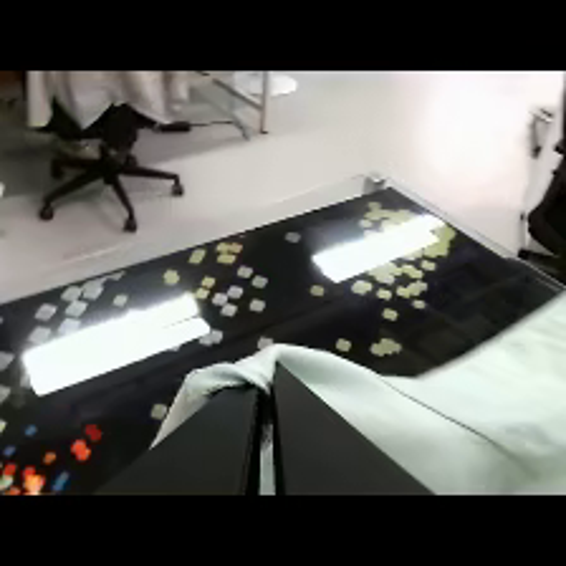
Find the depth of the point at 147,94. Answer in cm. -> Approximately 160.2 cm.
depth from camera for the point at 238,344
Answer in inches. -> Approximately 38.8 in.
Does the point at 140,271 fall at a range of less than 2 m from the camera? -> Yes.
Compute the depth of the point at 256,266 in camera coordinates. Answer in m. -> Approximately 1.147 m.
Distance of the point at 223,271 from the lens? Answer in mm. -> Approximately 1125 mm.
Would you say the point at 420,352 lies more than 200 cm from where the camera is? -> No.
